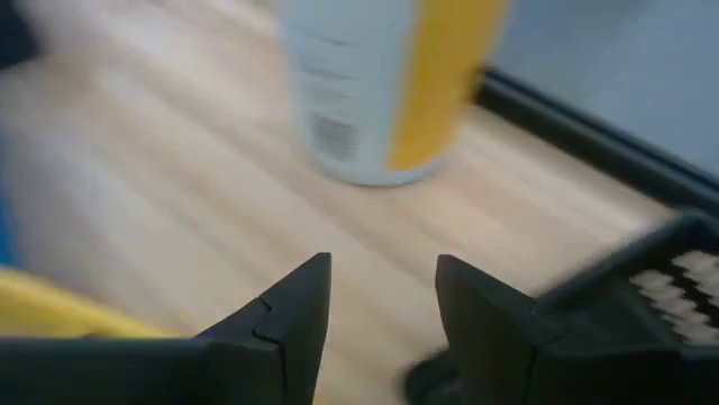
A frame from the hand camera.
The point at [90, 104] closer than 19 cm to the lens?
no
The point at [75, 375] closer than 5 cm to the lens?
yes
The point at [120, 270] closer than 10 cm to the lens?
no
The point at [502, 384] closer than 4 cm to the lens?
no
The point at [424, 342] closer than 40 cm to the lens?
yes
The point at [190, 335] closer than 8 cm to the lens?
no
